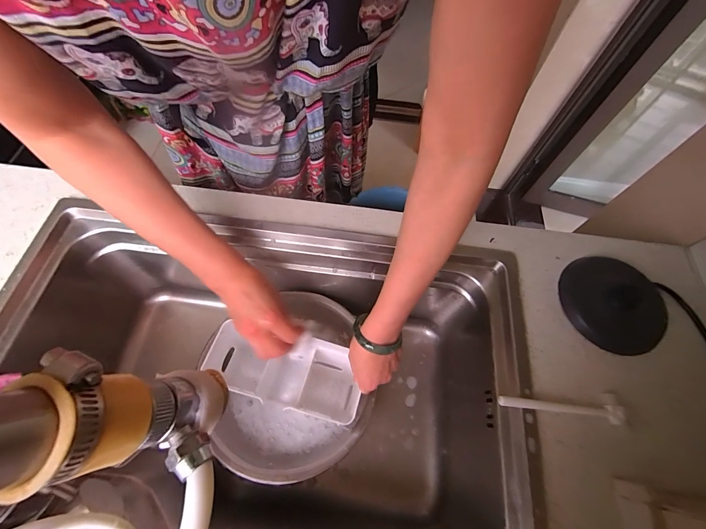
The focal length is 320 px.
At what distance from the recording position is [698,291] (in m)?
0.454

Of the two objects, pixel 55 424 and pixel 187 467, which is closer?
pixel 55 424

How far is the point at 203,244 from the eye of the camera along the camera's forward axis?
1.225 feet

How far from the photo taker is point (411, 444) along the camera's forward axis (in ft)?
1.805

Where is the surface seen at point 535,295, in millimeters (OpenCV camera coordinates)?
(263, 45, 448)

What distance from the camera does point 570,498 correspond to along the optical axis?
1.103ft

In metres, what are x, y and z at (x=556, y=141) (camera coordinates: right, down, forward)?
(0.804, -0.487, 1.232)

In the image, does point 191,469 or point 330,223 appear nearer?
point 191,469

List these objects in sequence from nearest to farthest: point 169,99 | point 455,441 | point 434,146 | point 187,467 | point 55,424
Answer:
point 55,424, point 187,467, point 434,146, point 169,99, point 455,441

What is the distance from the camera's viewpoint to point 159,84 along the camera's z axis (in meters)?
0.290

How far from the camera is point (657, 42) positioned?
33.94 inches

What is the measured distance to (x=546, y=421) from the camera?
37.3cm

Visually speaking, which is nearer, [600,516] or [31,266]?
[600,516]

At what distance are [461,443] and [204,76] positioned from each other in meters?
0.601

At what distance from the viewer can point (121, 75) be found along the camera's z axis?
26.3cm

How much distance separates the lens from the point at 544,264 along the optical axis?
468mm

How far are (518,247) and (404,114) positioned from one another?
1484 millimetres

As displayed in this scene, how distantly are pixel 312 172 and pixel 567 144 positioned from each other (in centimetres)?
122.8

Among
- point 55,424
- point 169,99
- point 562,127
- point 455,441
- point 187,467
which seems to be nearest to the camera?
point 55,424

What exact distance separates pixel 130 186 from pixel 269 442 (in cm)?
42.3

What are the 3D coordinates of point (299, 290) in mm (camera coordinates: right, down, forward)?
(-93, 46, 561)

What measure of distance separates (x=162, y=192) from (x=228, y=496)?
454 millimetres

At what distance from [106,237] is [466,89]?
50.8 cm
